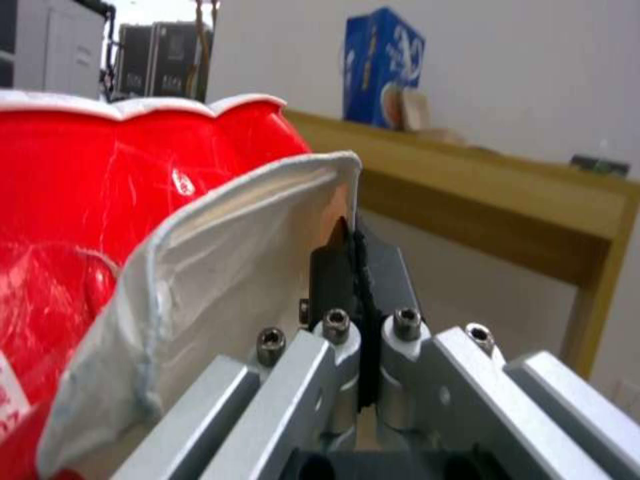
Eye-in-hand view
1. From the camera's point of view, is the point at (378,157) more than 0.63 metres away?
yes
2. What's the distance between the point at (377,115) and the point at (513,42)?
approximately 0.616 metres
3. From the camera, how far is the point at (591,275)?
approximately 0.880 metres
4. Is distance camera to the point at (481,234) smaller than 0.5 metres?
no
